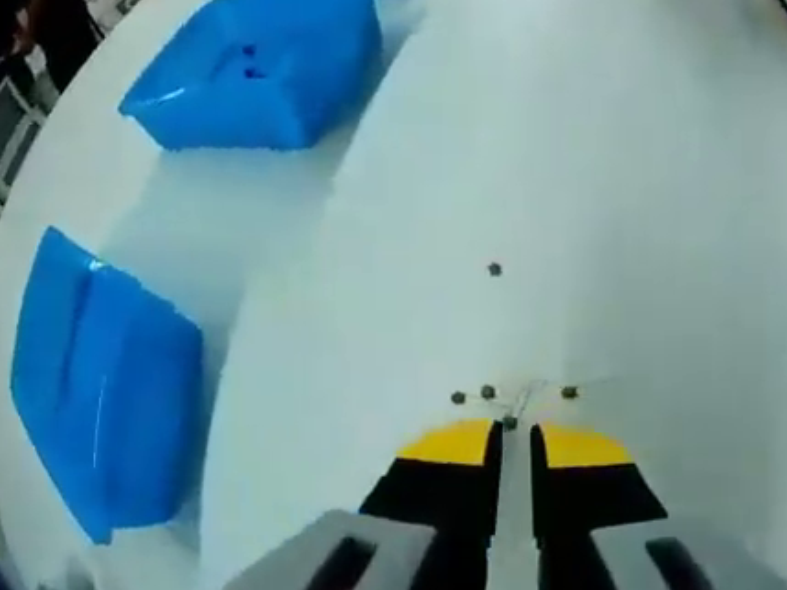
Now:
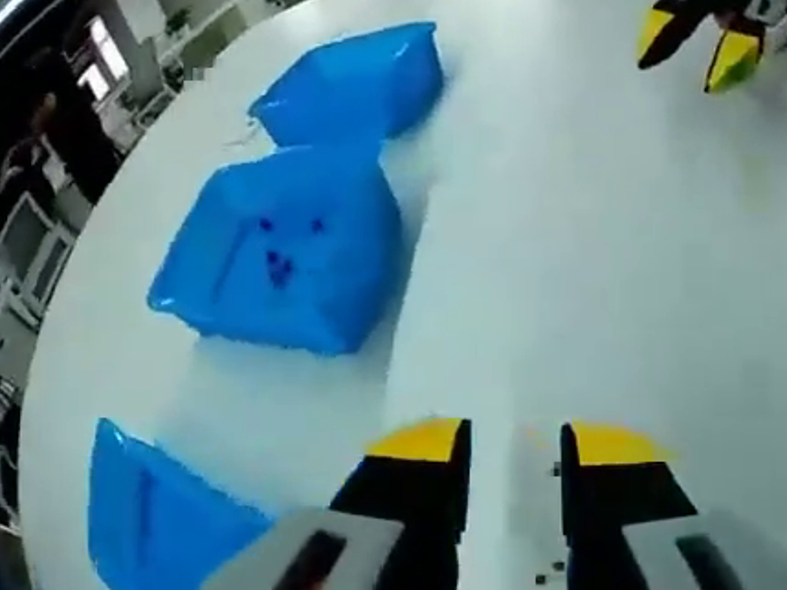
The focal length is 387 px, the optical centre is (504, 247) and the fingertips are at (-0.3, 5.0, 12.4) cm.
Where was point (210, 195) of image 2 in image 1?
[200, 16]
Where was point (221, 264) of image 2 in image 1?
[200, 82]
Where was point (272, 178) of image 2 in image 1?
[263, 7]
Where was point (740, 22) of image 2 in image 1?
out of view
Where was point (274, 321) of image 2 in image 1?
[240, 117]
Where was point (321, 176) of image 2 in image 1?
[311, 1]
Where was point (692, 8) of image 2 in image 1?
out of view
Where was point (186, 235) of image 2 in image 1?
[171, 49]
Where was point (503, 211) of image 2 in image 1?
[480, 49]
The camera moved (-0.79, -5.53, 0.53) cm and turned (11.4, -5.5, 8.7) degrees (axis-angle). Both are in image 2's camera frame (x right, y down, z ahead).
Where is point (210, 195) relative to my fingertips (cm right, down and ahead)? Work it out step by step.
Match in image 1: (200, 16)
Lens distortion: too large to triangulate
Depth by eye ≈ 23.6 cm
Right of the camera ≈ -23.1 cm
Down from the camera ≈ -4.2 cm
Offset = (right, down, depth) - fingertips = (-23.1, -4.2, 23.6) - (-0.3, 5.0, 12.4) = (-22.8, -9.2, 11.2) cm
If I closed now, would that point be between the fingertips? no
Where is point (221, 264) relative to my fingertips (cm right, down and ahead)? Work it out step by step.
Match in image 1: (200, 82)
Lens distortion: too large to triangulate
Depth by eye ≈ 24.3 cm
Right of the camera ≈ -22.2 cm
Down from the camera ≈ 1.3 cm
Offset = (right, down, depth) - fingertips = (-22.2, 1.3, 24.3) - (-0.3, 5.0, 12.4) = (-21.9, -3.7, 11.9) cm
If I closed now, would that point be between the fingertips? no
